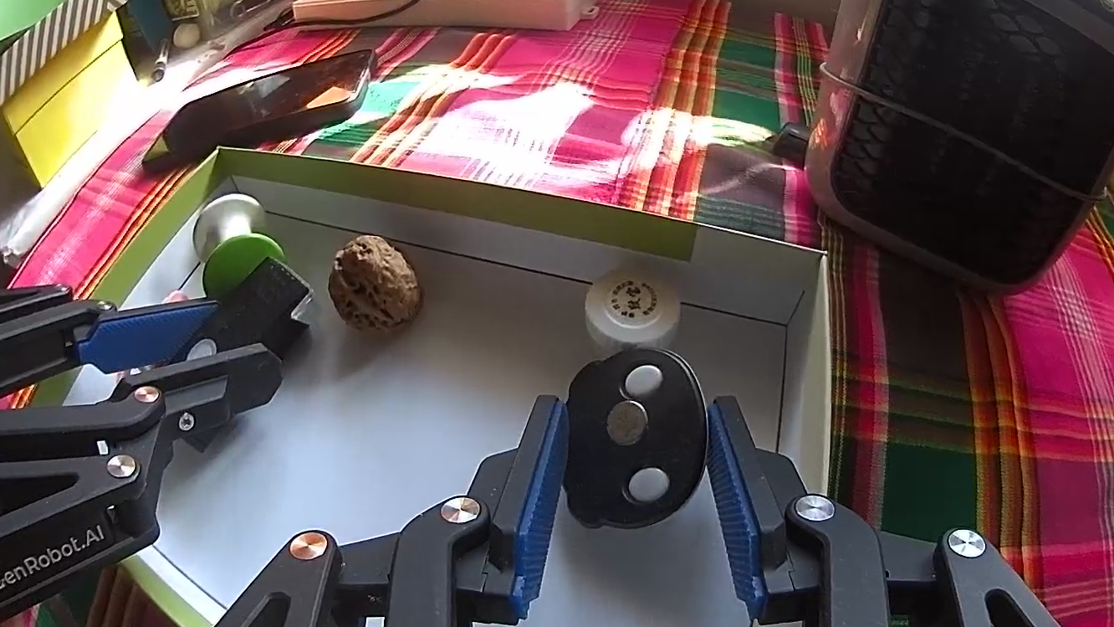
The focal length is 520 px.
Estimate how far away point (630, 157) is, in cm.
22.1
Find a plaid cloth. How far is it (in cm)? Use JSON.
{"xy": [1045, 417], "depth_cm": 14.5}
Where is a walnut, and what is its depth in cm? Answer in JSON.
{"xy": [372, 281], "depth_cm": 13.7}
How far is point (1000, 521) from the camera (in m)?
0.121
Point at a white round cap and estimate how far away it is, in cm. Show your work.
Pixel: (632, 307)
Edges: (586, 315), (679, 302)
Size in pixels = √((679 − 586)² + (315 − 302)²) = 94 px
Actual size ≈ 2.6 cm
Depth = focal length × actual size / size in pixels = 520 × 2.6 / 94 = 14.4 cm
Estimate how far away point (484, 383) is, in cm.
14.5
